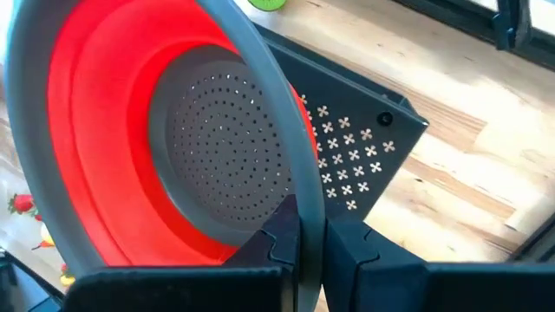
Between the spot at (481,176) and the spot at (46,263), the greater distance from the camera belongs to the spot at (46,263).
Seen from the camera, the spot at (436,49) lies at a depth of 26.5 centimeters.
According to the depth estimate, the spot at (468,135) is 27.5 centimeters from the camera.
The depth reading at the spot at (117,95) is 15.5 centimeters.
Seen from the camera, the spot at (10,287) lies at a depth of 225.7 centimeters.
